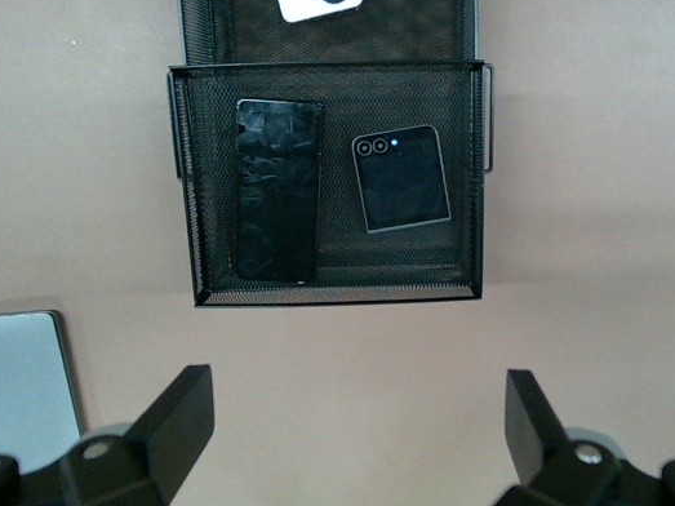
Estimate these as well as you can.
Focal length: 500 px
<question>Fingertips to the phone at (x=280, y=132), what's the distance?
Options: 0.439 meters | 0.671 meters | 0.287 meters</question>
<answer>0.287 meters</answer>
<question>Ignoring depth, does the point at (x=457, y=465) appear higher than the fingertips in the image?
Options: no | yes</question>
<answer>no</answer>
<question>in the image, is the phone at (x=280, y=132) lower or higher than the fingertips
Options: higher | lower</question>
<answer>higher</answer>
